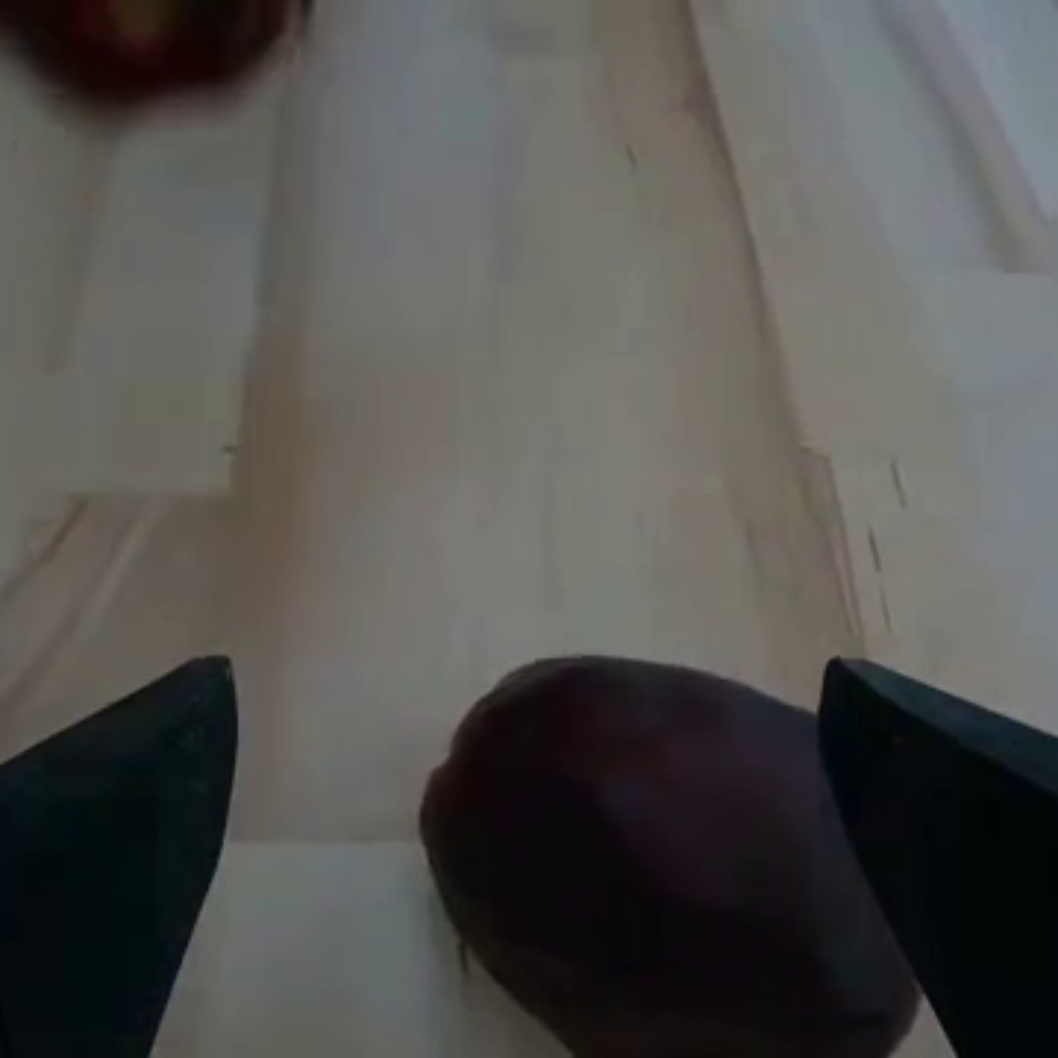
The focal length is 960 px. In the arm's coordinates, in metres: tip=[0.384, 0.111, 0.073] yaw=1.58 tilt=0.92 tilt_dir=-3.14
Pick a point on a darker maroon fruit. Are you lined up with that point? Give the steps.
Darker maroon fruit: at (639, 856)
Where the gripper would land, going straight down: (513, 809)
Error right in the picture ≈ 0.018 m
Error up in the picture ≈ -0.008 m
Picture right, in the arm's axes = (cos(yaw), sin(yaw)) = (cos(1.58), sin(1.58)) = (-0.009, 1.000)
Picture up, in the arm's axes = (-sin(yaw), cos(yaw)) = (-1.000, -0.009)
Move = error right × picture right + error up × picture up = 0.018 × (-0.009, 1.000) + (-0.008) × (-1.000, -0.009) = (0.008, 0.018) m
Goal = tip + move = (0.384, 0.111) + (0.008, 0.018) = (0.392, 0.129) m
Distance to move = √(0.008² + 0.018²) = 0.01970 m
Lined up (within 0.02 m)? 0.01970 < 0.02, so yes
